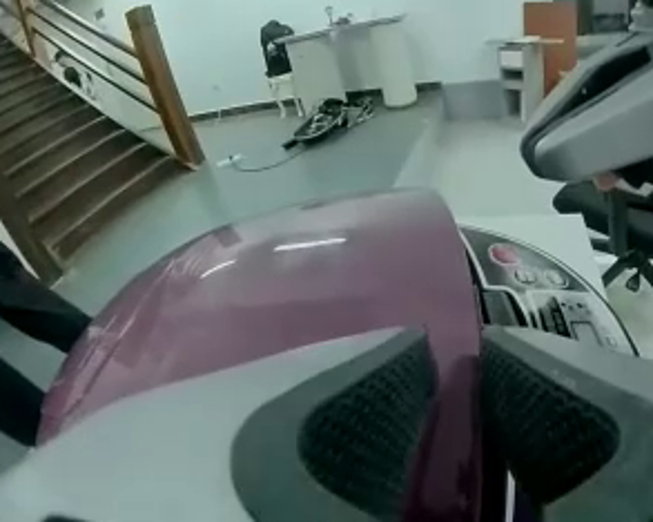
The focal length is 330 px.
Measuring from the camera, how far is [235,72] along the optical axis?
3409mm

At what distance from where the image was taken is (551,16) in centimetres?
169.0

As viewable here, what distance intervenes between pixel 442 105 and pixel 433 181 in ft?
3.283

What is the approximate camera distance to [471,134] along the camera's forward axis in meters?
2.263

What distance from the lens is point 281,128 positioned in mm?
2880

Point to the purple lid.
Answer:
(284, 293)

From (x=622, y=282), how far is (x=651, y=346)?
0.302m

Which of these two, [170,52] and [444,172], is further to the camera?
[170,52]

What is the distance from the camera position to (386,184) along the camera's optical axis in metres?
1.715

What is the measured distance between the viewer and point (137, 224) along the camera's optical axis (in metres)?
2.235

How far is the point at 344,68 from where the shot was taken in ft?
9.228

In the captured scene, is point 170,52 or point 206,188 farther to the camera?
point 170,52

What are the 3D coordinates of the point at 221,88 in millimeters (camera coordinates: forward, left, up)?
(3624, 1297, 1863)

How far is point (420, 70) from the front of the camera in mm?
2594

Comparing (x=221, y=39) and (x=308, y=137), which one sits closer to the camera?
(x=308, y=137)

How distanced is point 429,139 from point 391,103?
70.0cm

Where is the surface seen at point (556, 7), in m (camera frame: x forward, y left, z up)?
(1.627, -1.637, 1.887)

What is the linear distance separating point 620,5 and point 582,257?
17.714ft
